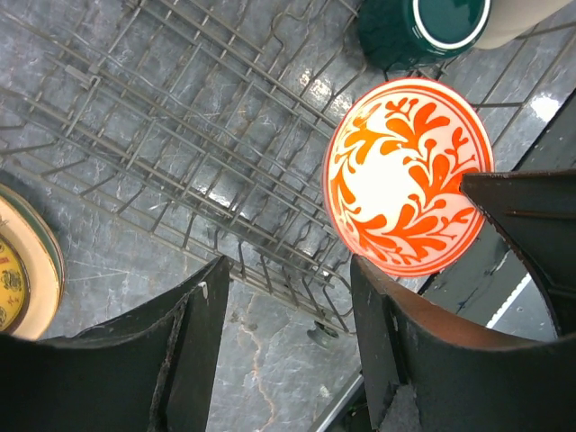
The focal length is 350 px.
If this photo were mirrored horizontally, would the dark green mug appear to the right or left of the beige tumbler?
right
Suppose the picture is spun 180°: on which side of the dark green mug does the beige tumbler land, right or left?
left
